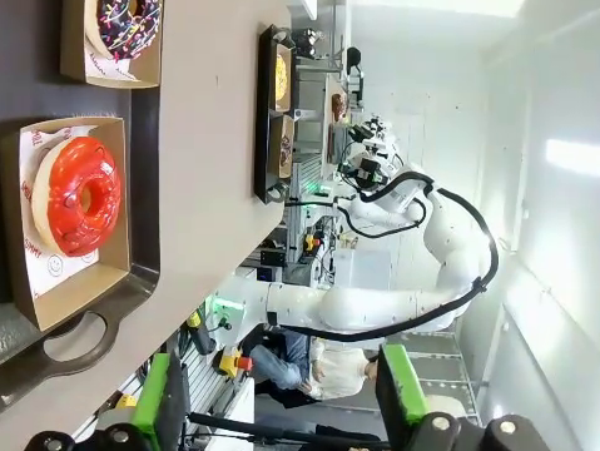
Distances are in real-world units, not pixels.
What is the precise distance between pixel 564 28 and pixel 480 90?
1.58m

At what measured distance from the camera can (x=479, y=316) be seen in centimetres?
489.4

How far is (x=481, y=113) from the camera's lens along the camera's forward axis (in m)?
4.52

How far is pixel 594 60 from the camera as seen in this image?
2.46m

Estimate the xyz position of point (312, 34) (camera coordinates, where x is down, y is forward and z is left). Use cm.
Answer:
(-152.5, 340.9, -11.3)

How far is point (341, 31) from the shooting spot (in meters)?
3.89

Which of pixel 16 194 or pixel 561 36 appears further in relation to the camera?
pixel 561 36

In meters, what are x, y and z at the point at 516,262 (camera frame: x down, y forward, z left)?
(0.345, 3.882, -2.015)

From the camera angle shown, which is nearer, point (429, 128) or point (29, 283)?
point (29, 283)

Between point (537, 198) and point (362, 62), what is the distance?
2.27 m

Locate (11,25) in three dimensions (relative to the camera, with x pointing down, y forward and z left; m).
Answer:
(-0.142, 0.253, 0.202)

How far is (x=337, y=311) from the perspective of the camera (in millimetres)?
1157

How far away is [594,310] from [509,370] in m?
1.51

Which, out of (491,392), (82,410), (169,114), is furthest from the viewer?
(491,392)

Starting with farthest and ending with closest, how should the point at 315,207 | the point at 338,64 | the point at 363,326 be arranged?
the point at 338,64 > the point at 315,207 > the point at 363,326

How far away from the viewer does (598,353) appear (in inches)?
90.40

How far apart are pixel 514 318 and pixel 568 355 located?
1113mm

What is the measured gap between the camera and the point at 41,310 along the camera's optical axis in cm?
30.1

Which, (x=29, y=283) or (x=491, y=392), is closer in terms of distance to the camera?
(x=29, y=283)

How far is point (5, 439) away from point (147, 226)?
0.27 meters

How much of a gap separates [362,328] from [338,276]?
2.27 m

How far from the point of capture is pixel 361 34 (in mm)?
4463

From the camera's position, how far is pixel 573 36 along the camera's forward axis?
8.985 ft
